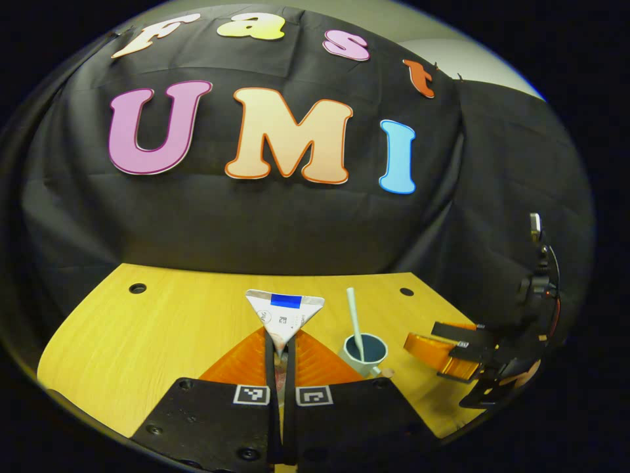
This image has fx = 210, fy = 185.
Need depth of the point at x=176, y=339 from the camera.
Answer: About 28.6 cm
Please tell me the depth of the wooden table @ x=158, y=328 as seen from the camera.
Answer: About 29.4 cm
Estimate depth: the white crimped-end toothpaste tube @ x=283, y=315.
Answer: About 12.9 cm
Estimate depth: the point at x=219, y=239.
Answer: About 54.0 cm
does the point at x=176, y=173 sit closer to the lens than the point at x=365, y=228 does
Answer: Yes
